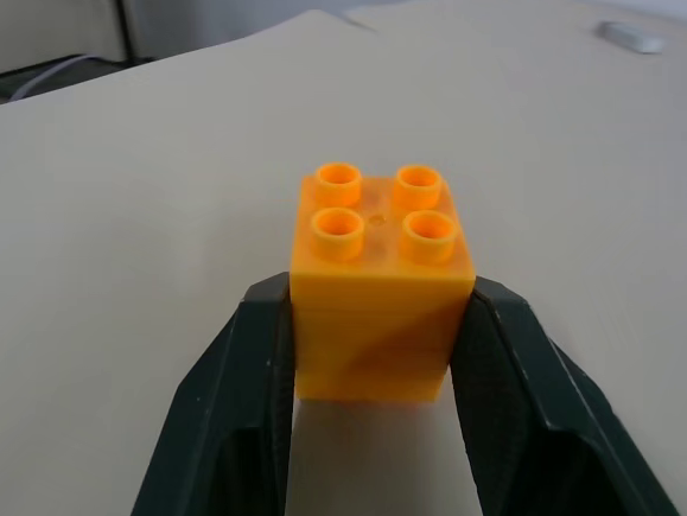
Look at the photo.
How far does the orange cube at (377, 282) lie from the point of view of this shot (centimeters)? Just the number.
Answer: 7.9
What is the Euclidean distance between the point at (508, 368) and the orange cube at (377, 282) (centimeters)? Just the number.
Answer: 2.4
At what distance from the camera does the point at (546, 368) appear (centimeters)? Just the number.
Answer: 6.5
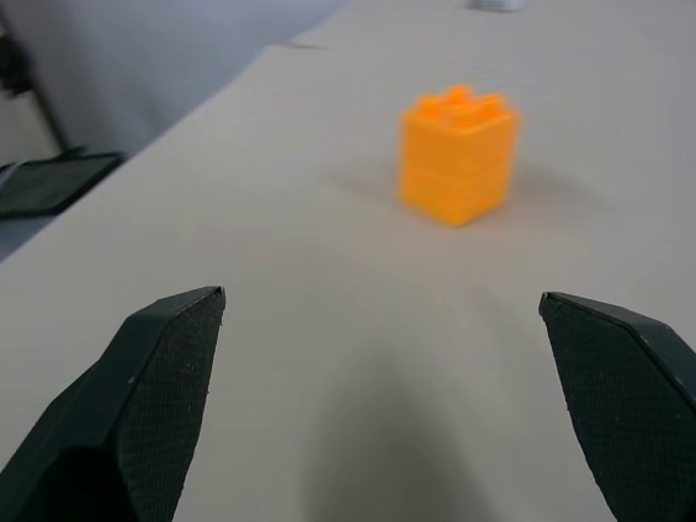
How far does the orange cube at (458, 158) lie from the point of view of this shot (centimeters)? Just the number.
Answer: 18.6
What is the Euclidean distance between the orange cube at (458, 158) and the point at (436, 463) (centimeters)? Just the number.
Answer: 11.6
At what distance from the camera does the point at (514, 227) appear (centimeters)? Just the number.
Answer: 19.0
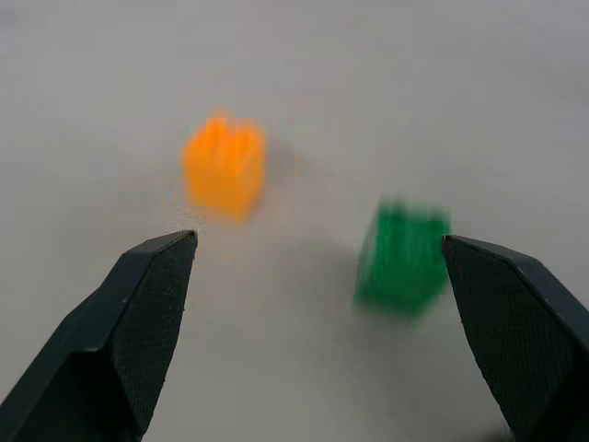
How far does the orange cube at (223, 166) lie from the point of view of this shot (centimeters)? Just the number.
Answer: 17.8
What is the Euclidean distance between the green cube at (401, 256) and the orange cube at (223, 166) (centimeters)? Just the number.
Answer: 9.4
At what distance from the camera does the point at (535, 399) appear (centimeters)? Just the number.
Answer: 6.4
